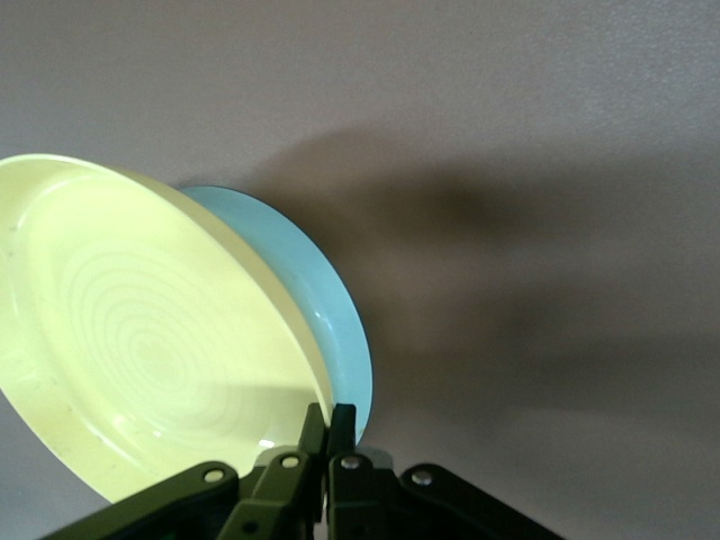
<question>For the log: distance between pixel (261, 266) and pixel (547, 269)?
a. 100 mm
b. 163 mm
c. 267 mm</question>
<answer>a</answer>
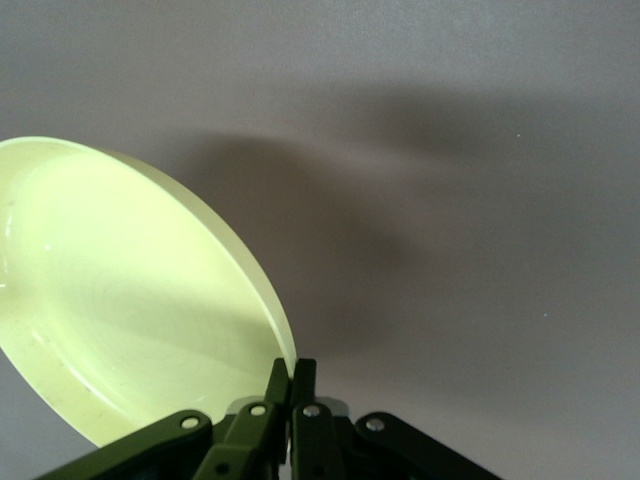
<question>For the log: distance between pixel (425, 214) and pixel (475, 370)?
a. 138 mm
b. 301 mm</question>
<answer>a</answer>
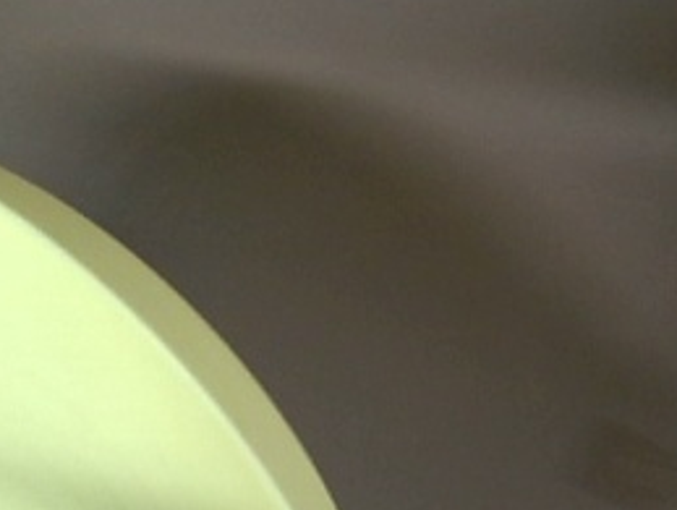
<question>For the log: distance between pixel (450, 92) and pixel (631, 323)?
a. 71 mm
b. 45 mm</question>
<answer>a</answer>
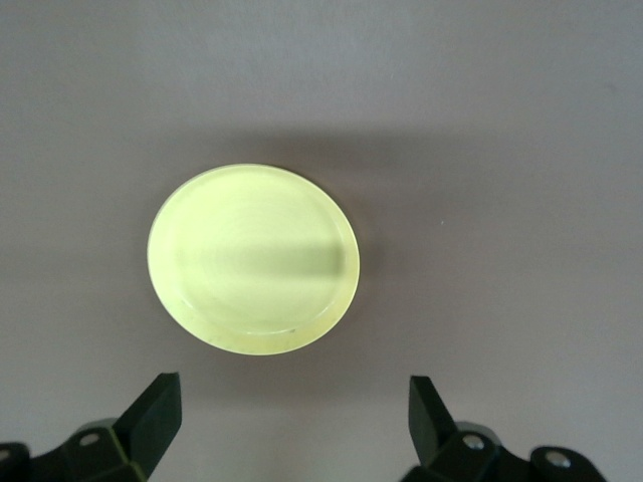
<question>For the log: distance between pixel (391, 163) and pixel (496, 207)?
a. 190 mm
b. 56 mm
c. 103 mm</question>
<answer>c</answer>
